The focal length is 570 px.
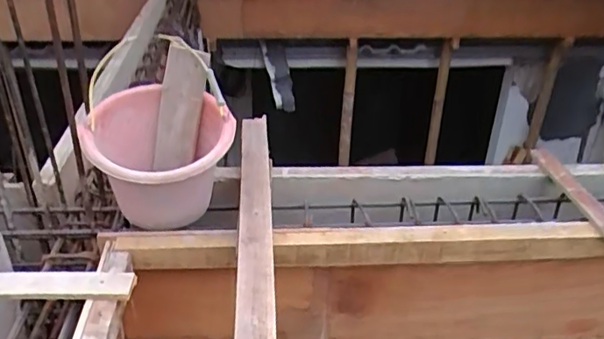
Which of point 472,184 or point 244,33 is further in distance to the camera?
point 244,33

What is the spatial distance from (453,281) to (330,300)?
251mm

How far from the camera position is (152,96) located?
1068 mm

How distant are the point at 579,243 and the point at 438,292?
0.288m

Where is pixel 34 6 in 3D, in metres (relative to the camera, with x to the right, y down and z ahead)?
(-0.416, -0.254, 0.881)

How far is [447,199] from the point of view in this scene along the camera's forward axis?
1.280 m

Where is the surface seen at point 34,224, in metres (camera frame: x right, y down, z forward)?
(-0.531, 0.110, 1.125)

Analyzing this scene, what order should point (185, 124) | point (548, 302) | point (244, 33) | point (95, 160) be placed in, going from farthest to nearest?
point (244, 33) → point (548, 302) → point (185, 124) → point (95, 160)

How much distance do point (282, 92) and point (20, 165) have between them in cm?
183.5

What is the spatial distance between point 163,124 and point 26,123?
248mm

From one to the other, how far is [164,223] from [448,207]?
62.1 centimetres

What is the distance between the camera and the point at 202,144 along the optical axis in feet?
3.732

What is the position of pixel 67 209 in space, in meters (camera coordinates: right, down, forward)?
(-0.472, 0.081, 1.143)

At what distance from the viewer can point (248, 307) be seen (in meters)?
0.831

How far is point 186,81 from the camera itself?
105.1 cm

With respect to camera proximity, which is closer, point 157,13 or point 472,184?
point 472,184

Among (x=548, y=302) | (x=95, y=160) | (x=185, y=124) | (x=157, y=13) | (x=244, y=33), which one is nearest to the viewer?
(x=95, y=160)

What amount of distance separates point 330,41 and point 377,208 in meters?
1.726

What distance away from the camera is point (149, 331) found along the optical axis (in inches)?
45.68

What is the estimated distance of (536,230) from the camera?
1.104 metres

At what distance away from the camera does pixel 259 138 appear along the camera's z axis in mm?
1222

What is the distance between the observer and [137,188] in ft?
3.396

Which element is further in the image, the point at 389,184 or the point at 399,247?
the point at 389,184
